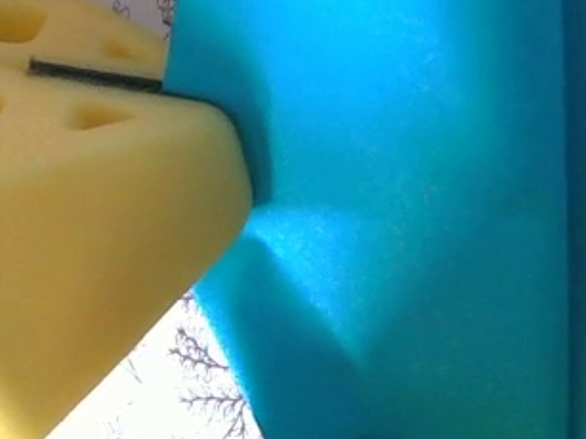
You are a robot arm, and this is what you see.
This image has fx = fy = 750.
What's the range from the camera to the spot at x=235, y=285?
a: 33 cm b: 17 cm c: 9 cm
c
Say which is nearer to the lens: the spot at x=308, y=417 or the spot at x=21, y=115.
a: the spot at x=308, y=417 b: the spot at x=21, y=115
b
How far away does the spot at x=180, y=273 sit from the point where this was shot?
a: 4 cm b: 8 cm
b
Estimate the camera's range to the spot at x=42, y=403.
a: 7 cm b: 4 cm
a
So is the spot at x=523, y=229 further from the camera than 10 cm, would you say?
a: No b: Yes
a
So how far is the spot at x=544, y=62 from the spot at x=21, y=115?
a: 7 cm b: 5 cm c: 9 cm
b
